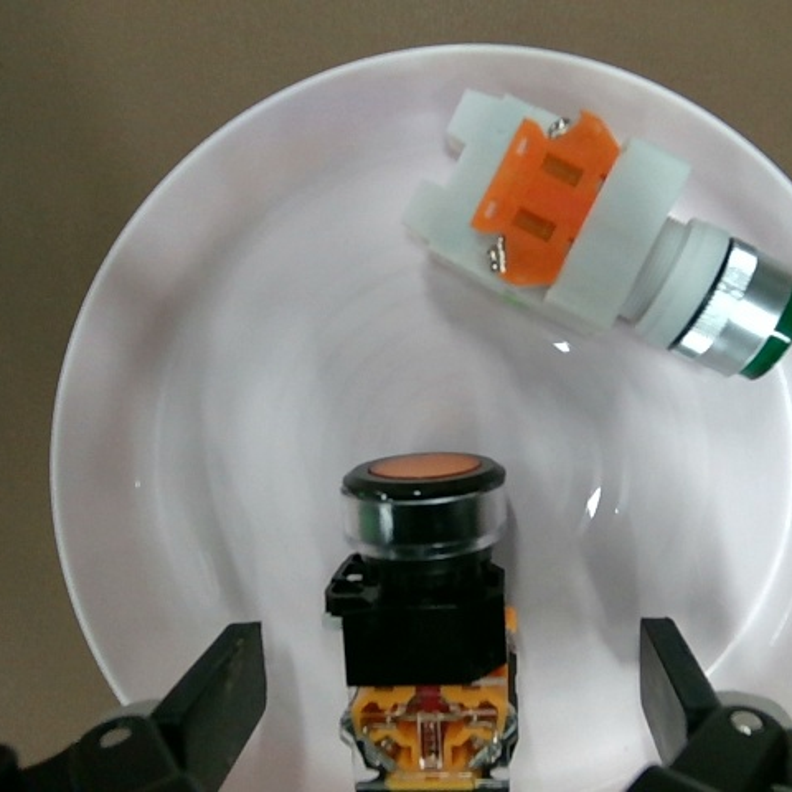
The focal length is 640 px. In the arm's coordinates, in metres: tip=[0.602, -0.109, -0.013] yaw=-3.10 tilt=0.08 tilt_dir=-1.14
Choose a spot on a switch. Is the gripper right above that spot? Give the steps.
Switch: at (452, 683)
Going straight down, the gripper lands at: (451, 631)
Offset right in the image ≈ 0.004 m
Offset up in the image ≈ 0.003 m
Image right, in the arm's axes = (cos(yaw), sin(yaw)) = (cos(-3.10), sin(-3.10)) = (-0.999, -0.042)
Image up, in the arm's axes = (-sin(yaw), cos(yaw)) = (0.042, -0.999)
Move = offset right × image right + offset up × image up = 0.004 × (-0.999, -0.042) + 0.003 × (0.042, -0.999) = (-0.004, -0.003) m
New position = tip + move = (0.602, -0.109) + (-0.004, -0.003) = (0.598, -0.112) m
Distance to move = √((-0.004)² + (-0.003)²) = 0.005 m
Lined up (within 0.02 m)? 0.005 < 0.02, so yes
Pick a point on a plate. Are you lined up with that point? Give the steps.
Plate: at (212, 414)
Going straight down, the gripper lands at: (451, 631)
Offset right in the image ≈ -0.056 m
Offset up in the image ≈ 0.057 m
Image right, in the arm's axes = (cos(yaw), sin(yaw)) = (cos(-3.10), sin(-3.10)) = (-0.999, -0.042)
Image up, in the arm's axes = (-sin(yaw), cos(yaw)) = (0.042, -0.999)
Move = offset right × image right + offset up × image up = -0.056 × (-0.999, -0.042) + 0.057 × (0.042, -0.999) = (0.058, -0.055) m
New position = tip + move = (0.602, -0.109) + (0.058, -0.055) = (0.660, -0.164) m
Distance to move = √(0.058² + (-0.055)²) = 0.080 m
Lined up (within 0.02 m)? 0.080 ≥ 0.02, so no
